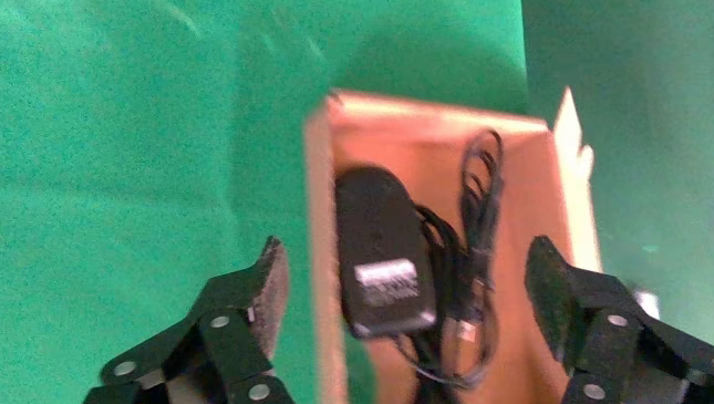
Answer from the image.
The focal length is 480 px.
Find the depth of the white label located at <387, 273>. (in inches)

About 12.1 inches.

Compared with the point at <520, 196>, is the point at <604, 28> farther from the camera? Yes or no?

yes

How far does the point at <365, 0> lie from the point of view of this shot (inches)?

Looks like 15.6 inches.

